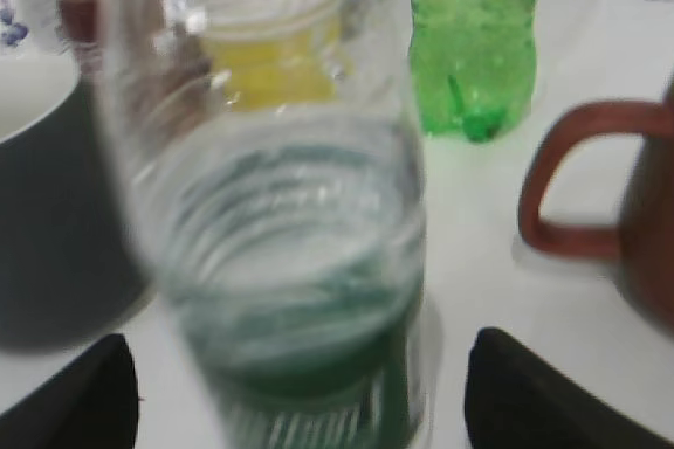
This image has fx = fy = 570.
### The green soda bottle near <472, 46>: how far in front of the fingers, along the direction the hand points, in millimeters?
147

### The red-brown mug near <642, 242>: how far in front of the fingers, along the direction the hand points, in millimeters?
46

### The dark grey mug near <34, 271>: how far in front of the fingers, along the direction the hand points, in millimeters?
74

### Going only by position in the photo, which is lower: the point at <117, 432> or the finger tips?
the point at <117, 432>

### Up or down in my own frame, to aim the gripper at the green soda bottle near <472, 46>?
up

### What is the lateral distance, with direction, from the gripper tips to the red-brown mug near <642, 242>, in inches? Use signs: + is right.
4

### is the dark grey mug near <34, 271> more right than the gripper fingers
no

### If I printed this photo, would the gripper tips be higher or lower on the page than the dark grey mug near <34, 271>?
lower

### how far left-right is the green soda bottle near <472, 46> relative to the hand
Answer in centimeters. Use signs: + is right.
7

